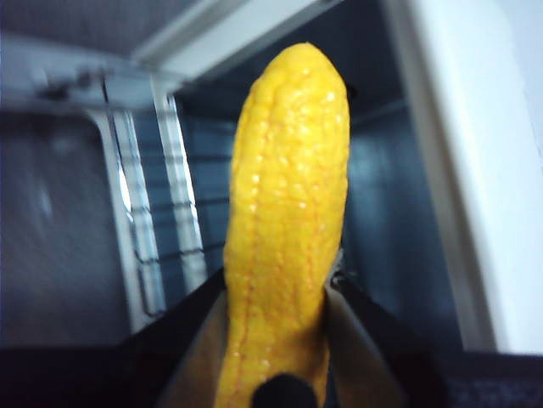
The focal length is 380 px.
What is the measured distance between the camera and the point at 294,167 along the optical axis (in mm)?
101

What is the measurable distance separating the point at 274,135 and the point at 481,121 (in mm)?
86

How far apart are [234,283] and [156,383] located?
43 mm

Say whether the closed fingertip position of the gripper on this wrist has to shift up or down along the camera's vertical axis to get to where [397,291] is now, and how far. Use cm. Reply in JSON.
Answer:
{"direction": "down", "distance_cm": 7.0}

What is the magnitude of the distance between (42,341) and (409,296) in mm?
337

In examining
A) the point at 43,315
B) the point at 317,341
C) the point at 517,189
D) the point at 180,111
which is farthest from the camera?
the point at 180,111

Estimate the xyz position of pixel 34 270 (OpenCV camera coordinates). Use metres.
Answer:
(-0.125, 0.035, 0.198)

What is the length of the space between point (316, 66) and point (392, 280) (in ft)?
1.162

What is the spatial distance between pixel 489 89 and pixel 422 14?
52mm

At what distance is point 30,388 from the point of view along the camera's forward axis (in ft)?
0.176

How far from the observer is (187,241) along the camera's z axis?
9.39 inches

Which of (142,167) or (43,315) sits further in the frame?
(142,167)

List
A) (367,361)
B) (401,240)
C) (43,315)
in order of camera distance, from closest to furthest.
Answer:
(367,361) < (43,315) < (401,240)

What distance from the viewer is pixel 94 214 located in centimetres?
22.7

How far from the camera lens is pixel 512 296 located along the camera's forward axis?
0.424 ft

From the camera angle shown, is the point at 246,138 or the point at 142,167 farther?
the point at 142,167

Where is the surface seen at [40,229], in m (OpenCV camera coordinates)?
(-0.125, 0.014, 0.203)

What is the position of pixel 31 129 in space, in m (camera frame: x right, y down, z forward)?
(-0.133, -0.040, 0.208)

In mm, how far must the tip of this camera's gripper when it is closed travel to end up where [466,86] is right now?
94

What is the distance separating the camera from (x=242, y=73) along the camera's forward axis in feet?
0.678

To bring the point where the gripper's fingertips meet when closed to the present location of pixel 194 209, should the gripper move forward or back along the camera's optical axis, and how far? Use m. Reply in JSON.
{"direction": "forward", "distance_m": 0.102}

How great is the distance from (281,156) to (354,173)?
1.127 feet

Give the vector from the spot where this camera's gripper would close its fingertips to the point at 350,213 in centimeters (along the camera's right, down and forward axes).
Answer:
(8.4, -1.3, 30.6)

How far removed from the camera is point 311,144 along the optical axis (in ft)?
0.332

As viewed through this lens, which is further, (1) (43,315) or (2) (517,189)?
(1) (43,315)

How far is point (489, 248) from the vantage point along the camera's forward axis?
0.409 ft

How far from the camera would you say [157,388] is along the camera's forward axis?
6.8 centimetres
